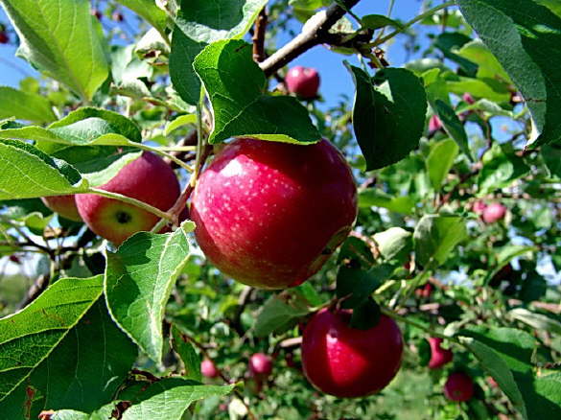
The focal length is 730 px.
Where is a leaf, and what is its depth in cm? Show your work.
Position in the image: (145, 284)
Edge pixels: (133, 340), (155, 234)
Size in pixels = √((155 − 133)² + (340 − 234)²) = 108 px
Physical size ≈ 4.3 cm
Distance = focal length × physical size ÷ size in pixels = 730 × 4.3 ÷ 108 = 29.1 cm
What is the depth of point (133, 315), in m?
0.277
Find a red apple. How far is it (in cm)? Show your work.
Position in the image: (273, 209)
Edge pixels: (195, 234), (354, 184)
Size in pixels = √((354 − 195)² + (234 − 184)²) = 167 px
Physical size ≈ 7.7 cm
Distance = focal length × physical size ÷ size in pixels = 730 × 7.7 ÷ 167 = 33.7 cm
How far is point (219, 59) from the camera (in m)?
0.314
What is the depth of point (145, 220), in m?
0.425
